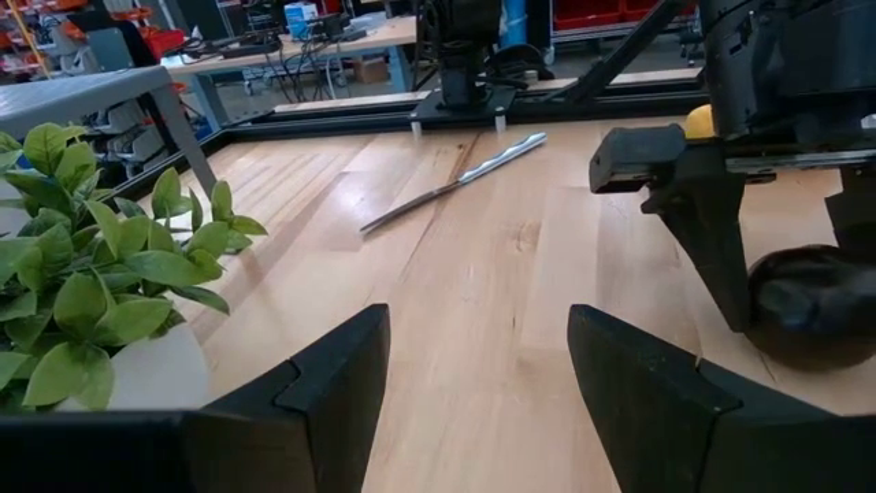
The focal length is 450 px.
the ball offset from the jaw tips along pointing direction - 0.075 metres
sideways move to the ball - right 0.151 metres
